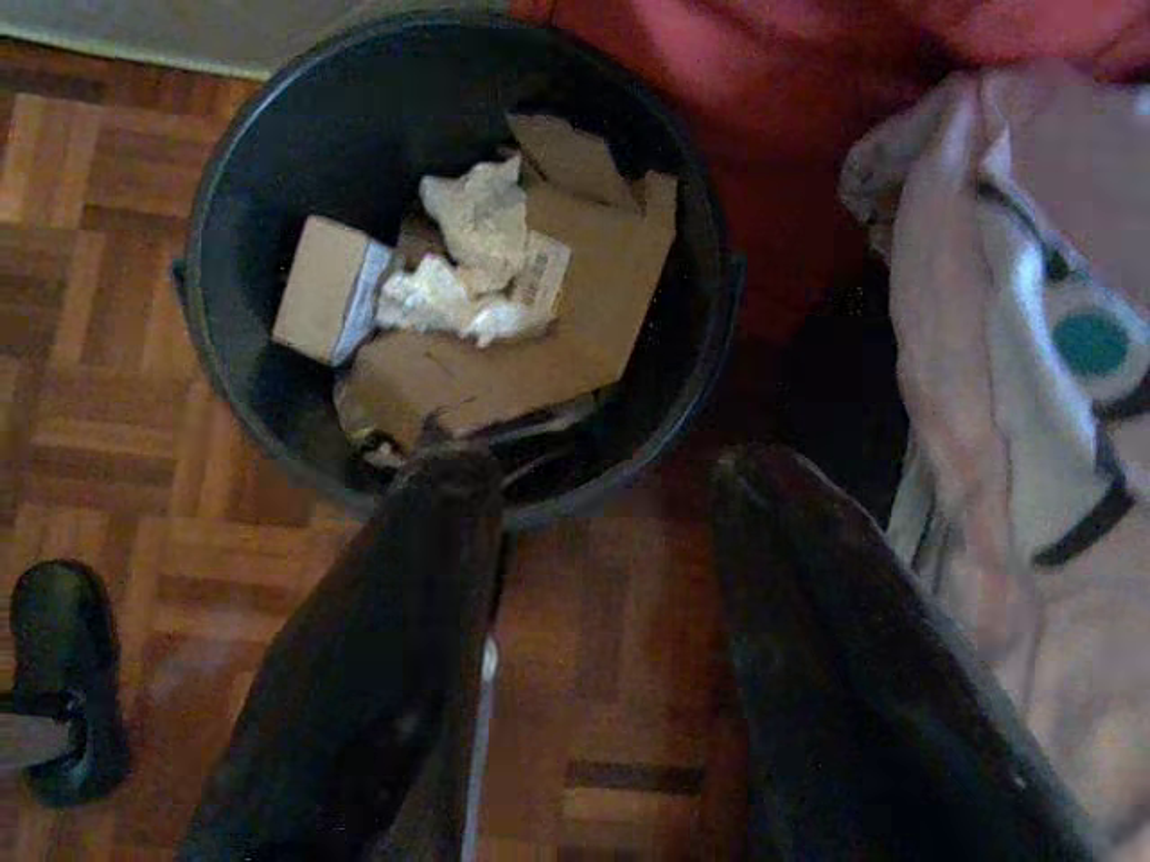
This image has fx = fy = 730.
How wide is the small box at (327, 290), for grasping purposes? Somewhere near 56 millimetres.
which is nearer, the pink cloth at (1007, 413) or the small box at (327, 290) The pink cloth is nearer the lens.
Estimate the real-world distance between the pink cloth at (1007, 413) and the black bin at (254, 385). Just about 369 millimetres.
